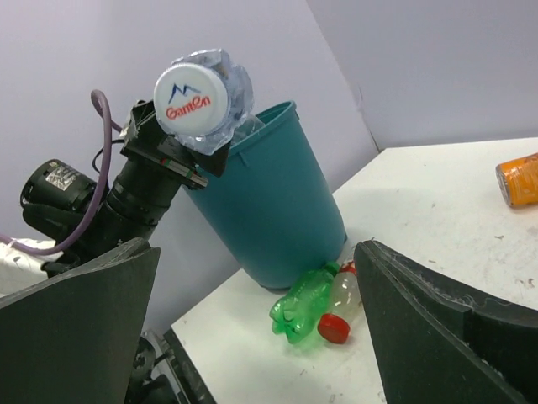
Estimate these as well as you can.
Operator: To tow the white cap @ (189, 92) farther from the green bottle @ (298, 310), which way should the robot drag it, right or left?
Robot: left
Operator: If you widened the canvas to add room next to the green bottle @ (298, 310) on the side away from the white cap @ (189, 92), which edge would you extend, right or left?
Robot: right
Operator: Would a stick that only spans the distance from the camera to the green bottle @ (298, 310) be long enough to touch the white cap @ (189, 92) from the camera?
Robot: yes
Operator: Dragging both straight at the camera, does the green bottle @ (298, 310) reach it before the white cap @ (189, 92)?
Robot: no
